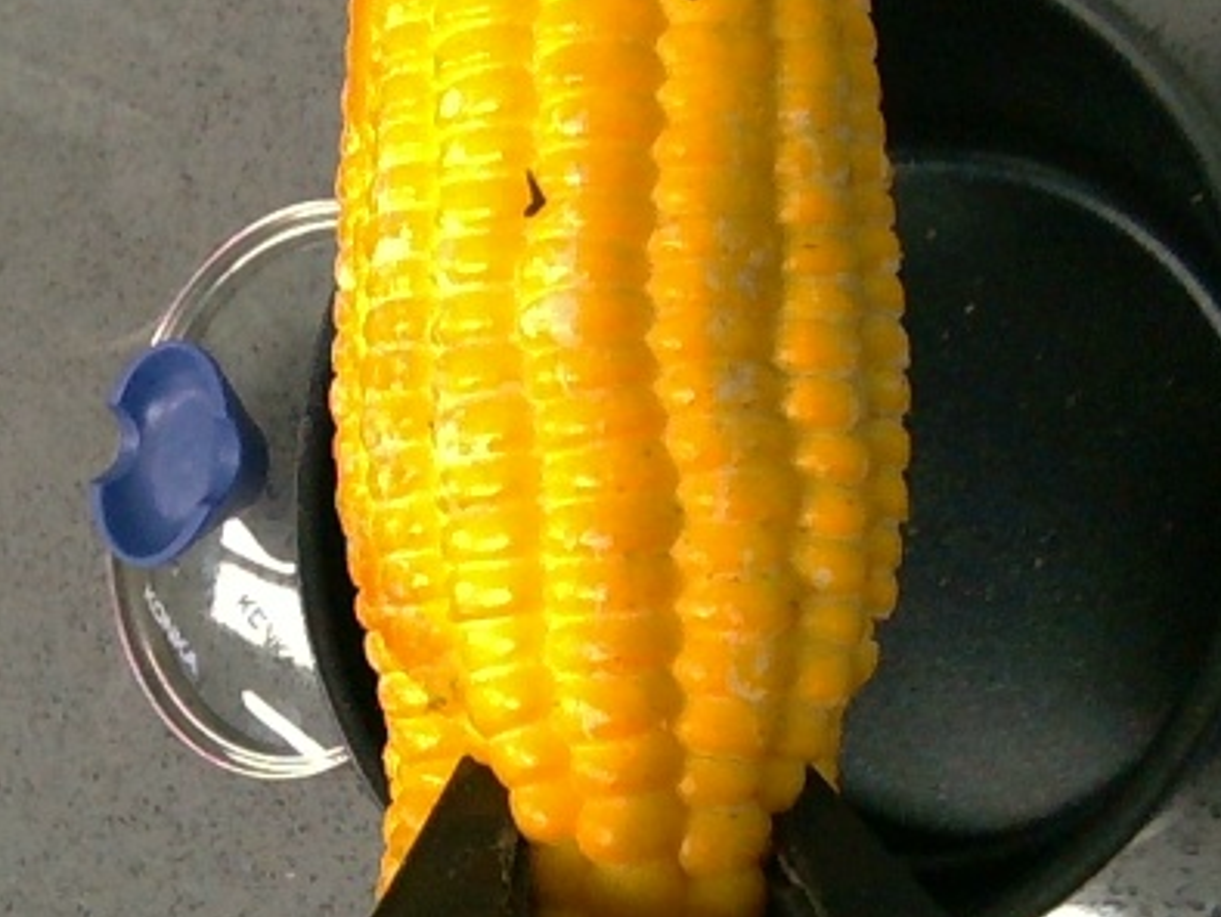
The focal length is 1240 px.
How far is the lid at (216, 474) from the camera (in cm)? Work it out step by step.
Actual size ~ 16.1 cm
Edge pixels: (211, 254), (223, 765)
Apparent size = sqrt((223 - 211)**2 + (765 - 254)**2) = 511 px
Distance = focal length * actual size / apparent size = 1240 * 16.1 / 511 = 39.1 cm
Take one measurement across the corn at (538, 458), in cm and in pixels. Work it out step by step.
Actual size ~ 4.4 cm
Edge pixels: (339, 458), (903, 458)
Apparent size = 903 - 339 = 564 px
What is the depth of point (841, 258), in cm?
8.8
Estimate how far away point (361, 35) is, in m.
0.101
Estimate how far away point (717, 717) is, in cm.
8.1
